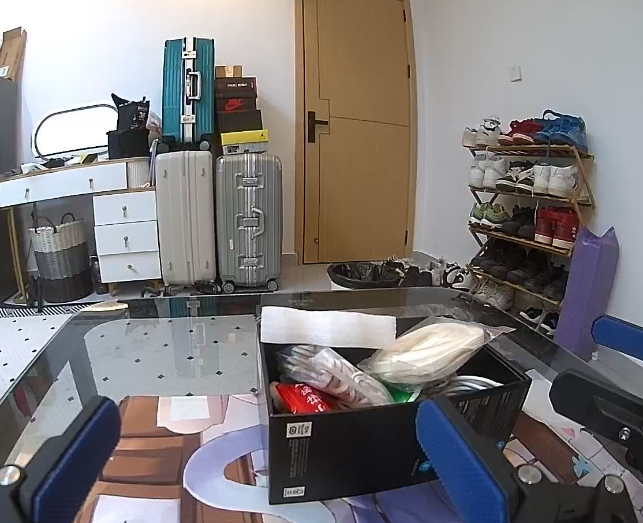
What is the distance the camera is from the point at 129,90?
1.811 metres

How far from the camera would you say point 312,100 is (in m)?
2.210

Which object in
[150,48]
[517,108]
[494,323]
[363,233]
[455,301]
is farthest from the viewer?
[363,233]

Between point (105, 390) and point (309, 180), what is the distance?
218.1 cm

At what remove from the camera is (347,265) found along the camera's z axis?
1.420 meters

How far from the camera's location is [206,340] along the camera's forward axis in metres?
0.404

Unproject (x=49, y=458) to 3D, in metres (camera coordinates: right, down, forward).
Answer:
(-0.061, 0.044, 0.054)

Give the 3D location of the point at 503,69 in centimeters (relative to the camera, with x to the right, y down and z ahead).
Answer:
(107.3, -110.0, 161.7)

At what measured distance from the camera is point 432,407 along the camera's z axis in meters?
0.101

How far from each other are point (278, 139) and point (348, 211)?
0.696 meters

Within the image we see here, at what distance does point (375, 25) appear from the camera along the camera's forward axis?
86.04 inches

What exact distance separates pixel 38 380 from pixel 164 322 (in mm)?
198

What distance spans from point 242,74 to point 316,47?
55.0cm

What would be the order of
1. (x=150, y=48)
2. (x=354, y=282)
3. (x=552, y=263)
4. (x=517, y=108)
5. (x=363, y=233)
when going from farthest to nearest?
(x=363, y=233) > (x=150, y=48) > (x=517, y=108) > (x=552, y=263) > (x=354, y=282)

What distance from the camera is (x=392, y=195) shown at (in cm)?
256.6

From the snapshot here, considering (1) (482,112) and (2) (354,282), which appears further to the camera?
(1) (482,112)

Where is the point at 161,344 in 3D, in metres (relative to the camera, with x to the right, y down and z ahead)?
(-0.188, 0.097, 0.382)

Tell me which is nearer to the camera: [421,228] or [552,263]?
[552,263]

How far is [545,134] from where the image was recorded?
121.6cm

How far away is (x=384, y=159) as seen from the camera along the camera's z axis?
2474mm

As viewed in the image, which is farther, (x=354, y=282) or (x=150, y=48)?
(x=150, y=48)

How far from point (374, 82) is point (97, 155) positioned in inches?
73.78

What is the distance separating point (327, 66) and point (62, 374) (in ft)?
7.903
